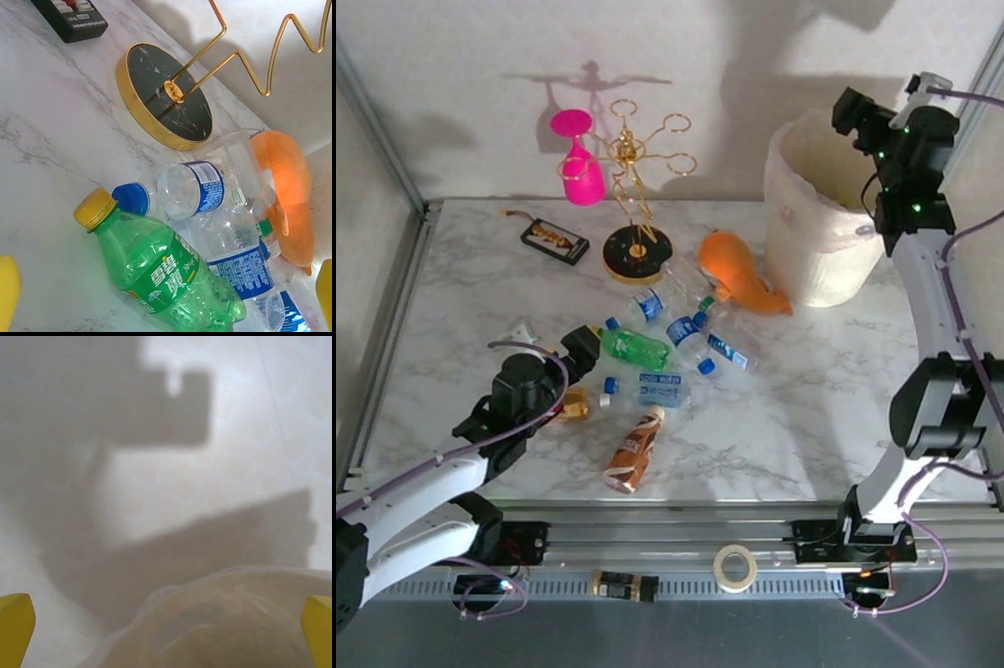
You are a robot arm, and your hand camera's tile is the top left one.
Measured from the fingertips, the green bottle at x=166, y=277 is 0.12 meters away.
